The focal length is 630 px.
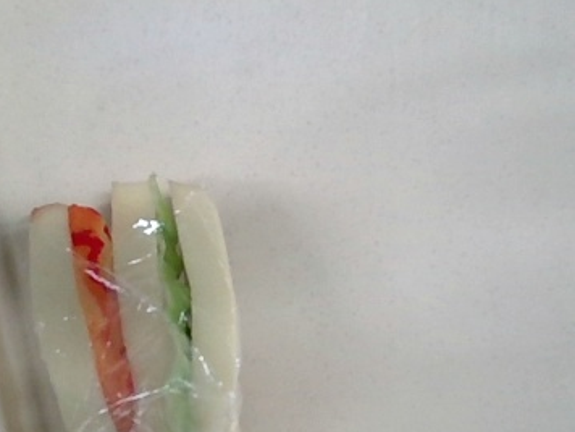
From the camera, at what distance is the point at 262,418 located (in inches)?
8.20

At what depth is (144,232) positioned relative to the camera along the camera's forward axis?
14.8 centimetres

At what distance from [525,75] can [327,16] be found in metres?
0.07

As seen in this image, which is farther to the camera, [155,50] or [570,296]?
[570,296]

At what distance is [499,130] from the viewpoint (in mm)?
210

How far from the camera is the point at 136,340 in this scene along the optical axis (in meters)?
0.13

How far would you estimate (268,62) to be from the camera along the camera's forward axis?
0.648ft

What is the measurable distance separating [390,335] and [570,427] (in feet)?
0.26

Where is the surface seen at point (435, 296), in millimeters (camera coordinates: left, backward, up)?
(-49, -212, -27)

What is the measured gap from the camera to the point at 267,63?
0.20 metres

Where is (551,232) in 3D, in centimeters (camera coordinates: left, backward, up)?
(-8.8, -21.6, -0.6)

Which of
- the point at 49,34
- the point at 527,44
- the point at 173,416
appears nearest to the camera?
the point at 173,416

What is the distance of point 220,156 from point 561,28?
114 millimetres

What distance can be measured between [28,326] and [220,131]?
0.288 feet

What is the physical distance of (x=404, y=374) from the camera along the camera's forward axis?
0.21 m

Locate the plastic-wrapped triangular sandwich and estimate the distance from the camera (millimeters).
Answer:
(139,363), 129 millimeters

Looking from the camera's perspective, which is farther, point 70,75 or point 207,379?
point 70,75

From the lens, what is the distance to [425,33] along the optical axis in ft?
0.67
